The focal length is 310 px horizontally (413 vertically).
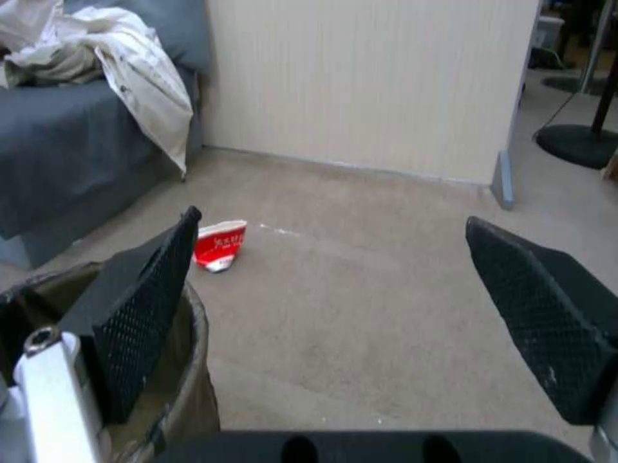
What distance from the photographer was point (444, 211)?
1.043 metres

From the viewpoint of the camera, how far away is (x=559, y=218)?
101.9 cm

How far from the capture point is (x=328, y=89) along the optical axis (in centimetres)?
119.1

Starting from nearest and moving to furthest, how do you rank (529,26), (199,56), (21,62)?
(21,62) < (529,26) < (199,56)

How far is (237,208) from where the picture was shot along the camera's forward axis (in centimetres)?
103.7

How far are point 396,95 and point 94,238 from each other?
104.5 cm

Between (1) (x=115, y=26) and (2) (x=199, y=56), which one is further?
(2) (x=199, y=56)

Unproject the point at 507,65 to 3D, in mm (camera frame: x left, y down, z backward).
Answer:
(-650, -417, -1028)

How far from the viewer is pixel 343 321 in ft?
2.277

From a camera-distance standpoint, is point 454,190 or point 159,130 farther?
point 454,190

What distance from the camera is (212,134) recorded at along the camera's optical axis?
1.382 m

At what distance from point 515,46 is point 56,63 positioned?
1416 millimetres

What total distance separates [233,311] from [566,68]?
362.9cm

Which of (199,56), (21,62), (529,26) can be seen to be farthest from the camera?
(199,56)

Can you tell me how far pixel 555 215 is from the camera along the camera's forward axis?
1032mm

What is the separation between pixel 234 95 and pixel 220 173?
0.871ft

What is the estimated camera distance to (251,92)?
4.156 ft

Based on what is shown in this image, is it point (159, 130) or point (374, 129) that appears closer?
point (159, 130)

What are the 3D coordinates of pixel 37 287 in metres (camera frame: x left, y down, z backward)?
(0.318, 0.047, -0.363)

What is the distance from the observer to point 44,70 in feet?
2.968

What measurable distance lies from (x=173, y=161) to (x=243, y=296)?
0.563 m

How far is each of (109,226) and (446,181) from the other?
1.171 m

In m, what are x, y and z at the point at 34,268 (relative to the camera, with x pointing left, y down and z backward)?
(0.715, 0.067, -0.805)
